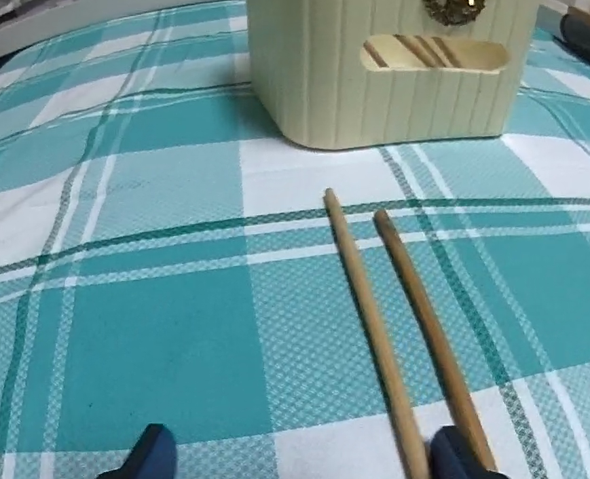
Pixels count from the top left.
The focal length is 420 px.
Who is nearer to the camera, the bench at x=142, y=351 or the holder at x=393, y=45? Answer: the bench
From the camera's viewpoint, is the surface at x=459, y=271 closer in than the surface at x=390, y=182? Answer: yes
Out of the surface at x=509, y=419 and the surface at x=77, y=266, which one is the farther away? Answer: the surface at x=77, y=266
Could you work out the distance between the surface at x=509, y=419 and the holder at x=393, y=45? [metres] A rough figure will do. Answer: 0.18 metres
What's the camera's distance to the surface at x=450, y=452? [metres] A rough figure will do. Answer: 0.09 metres
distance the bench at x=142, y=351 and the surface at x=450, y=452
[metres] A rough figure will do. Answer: 0.11 metres
